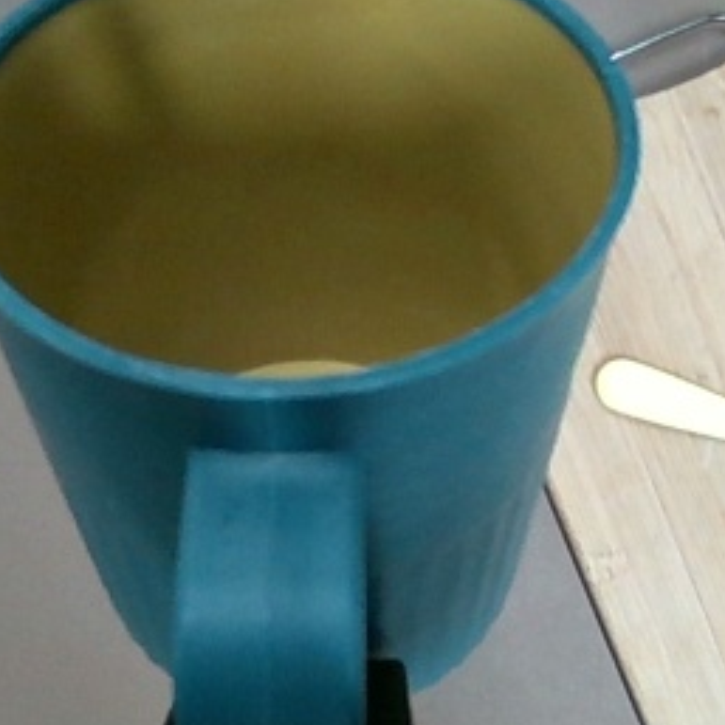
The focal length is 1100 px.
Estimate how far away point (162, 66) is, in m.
0.151
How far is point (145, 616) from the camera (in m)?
0.147
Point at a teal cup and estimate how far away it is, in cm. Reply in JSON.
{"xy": [286, 184], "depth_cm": 17.0}
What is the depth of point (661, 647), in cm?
47.6
